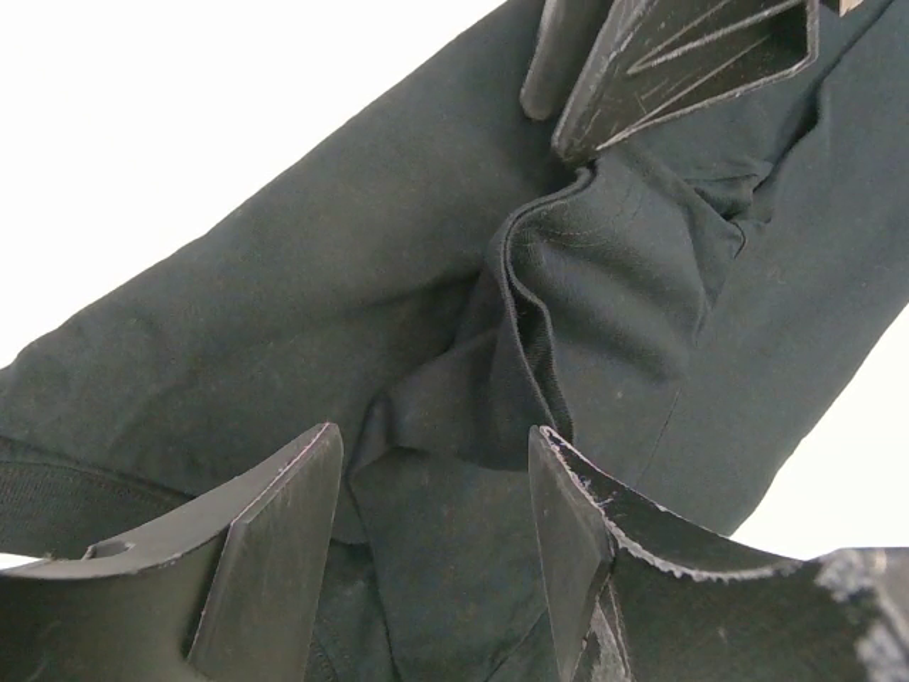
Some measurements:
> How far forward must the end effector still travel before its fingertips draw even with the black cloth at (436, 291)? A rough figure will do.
The black cloth at (436, 291): 0.07 m.
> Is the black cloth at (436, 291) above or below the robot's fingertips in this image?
The black cloth at (436, 291) appears above the robot's fingertips in the image.
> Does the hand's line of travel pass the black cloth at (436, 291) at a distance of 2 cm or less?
Yes
